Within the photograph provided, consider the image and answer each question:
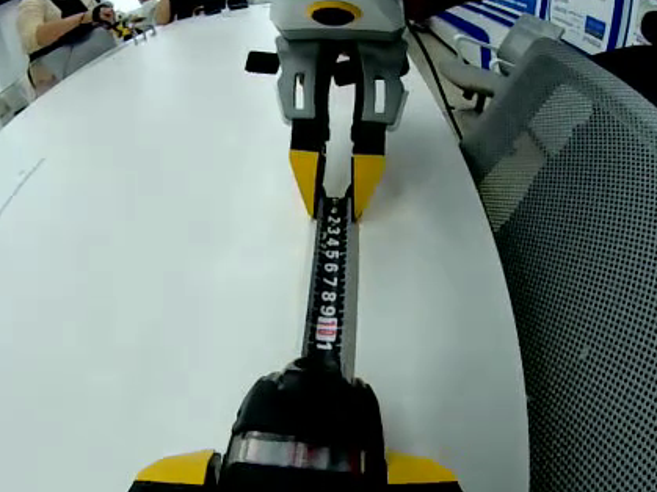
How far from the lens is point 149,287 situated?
0.675 feet

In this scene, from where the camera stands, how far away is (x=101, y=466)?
12.2cm

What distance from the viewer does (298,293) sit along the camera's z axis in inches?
7.99

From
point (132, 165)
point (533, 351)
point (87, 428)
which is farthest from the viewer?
point (132, 165)

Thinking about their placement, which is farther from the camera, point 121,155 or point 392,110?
point 121,155

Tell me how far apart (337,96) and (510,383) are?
373mm

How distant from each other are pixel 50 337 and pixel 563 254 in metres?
0.380

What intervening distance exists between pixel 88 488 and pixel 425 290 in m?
0.242

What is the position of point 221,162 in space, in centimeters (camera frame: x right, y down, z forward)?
(-10.0, -8.3, 30.2)

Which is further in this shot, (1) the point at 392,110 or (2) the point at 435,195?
(2) the point at 435,195

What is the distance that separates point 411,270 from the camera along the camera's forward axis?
21.7 cm

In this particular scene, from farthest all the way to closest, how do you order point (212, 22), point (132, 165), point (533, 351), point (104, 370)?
point (212, 22) → point (132, 165) → point (533, 351) → point (104, 370)

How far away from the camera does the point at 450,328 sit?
189 millimetres

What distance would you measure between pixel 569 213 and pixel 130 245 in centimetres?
33.7

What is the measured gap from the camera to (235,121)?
0.361 m

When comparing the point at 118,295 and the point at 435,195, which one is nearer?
the point at 118,295

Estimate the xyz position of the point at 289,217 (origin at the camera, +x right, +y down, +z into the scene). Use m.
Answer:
(-0.029, -0.022, 0.248)

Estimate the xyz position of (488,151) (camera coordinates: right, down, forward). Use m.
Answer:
(0.158, -0.099, 0.295)

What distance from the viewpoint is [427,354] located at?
0.582ft

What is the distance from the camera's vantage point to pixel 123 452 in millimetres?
130

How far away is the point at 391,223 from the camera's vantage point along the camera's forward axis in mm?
245

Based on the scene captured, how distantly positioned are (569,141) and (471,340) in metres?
0.183

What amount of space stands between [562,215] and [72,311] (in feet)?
1.226
